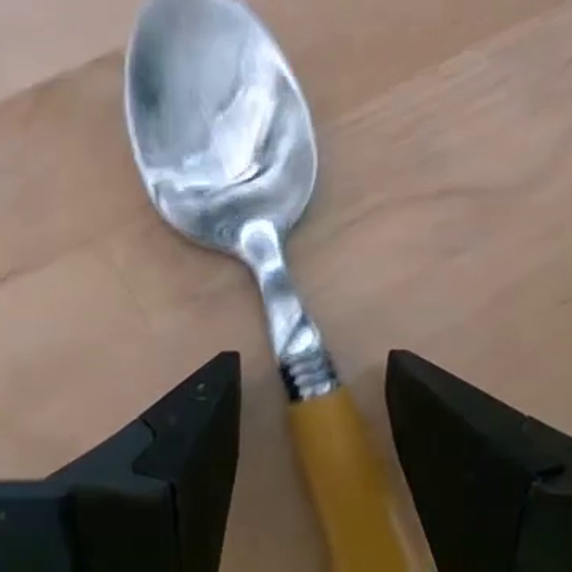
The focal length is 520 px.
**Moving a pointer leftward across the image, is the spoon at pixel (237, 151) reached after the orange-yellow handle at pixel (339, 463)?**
yes

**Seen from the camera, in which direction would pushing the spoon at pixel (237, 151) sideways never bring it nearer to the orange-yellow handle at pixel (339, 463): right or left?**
left

